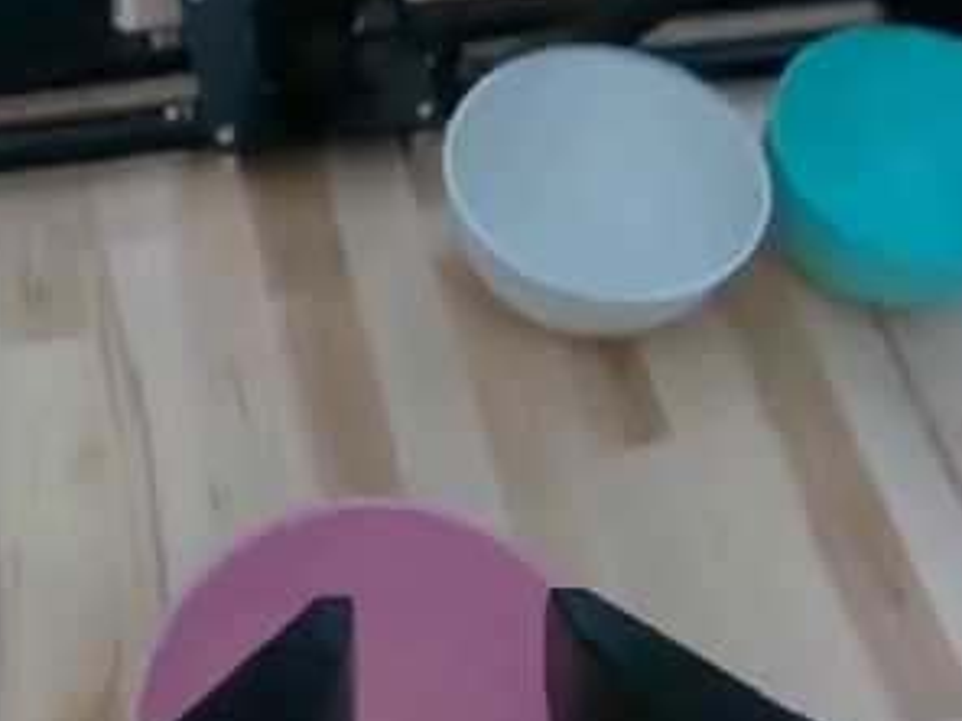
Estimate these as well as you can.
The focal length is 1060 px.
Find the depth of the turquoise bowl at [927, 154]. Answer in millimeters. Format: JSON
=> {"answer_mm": 551}
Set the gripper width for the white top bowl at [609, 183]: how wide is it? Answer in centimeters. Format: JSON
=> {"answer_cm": 14.0}
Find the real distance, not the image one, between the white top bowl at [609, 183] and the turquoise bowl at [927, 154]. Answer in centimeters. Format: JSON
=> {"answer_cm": 17.5}
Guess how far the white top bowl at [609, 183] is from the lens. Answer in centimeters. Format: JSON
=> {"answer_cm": 53.3}
